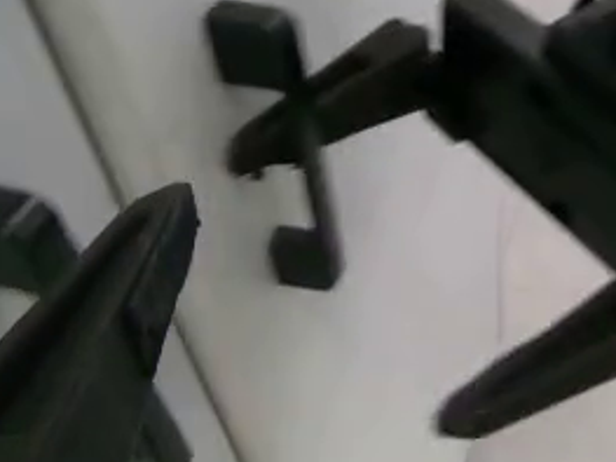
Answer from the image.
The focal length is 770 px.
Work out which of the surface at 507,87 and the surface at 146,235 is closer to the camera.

the surface at 146,235

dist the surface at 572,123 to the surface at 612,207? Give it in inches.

1.0 inches

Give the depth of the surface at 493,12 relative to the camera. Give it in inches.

8.7 inches

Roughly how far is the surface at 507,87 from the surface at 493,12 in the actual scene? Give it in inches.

0.9 inches

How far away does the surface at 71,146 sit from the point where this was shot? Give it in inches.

8.4 inches

